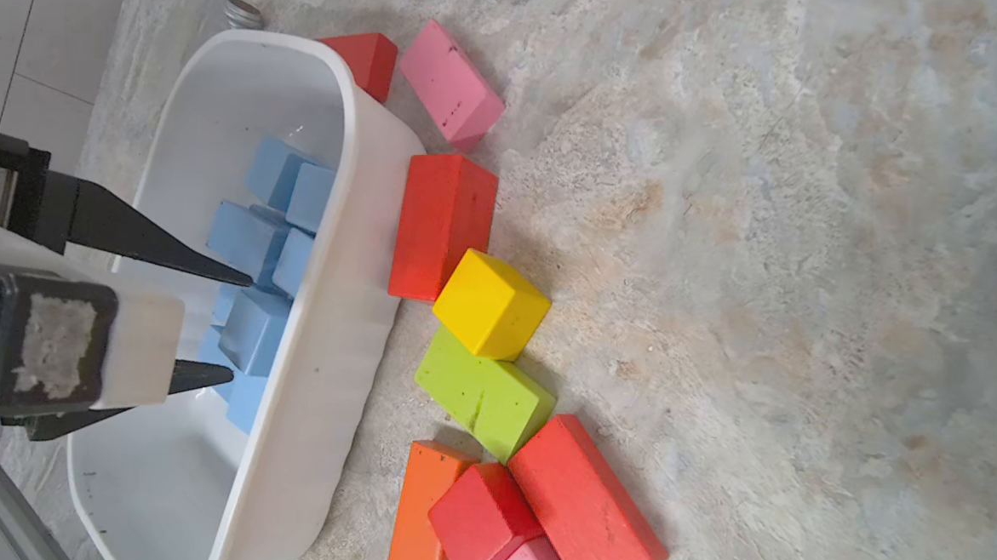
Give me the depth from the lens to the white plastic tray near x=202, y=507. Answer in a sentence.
From where the picture was taken, the white plastic tray near x=202, y=507 is about 31.7 centimeters away.
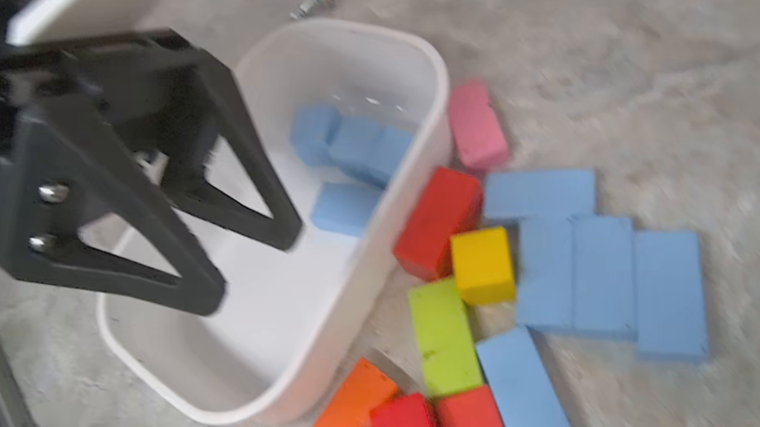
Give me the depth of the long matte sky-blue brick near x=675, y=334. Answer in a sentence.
From where the picture was taken, the long matte sky-blue brick near x=675, y=334 is about 26.8 centimeters away.
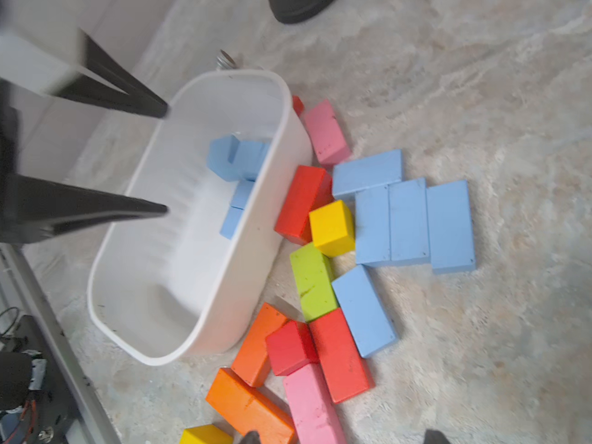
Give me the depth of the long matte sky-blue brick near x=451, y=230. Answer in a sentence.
From where the picture was taken, the long matte sky-blue brick near x=451, y=230 is about 22.3 centimeters away.
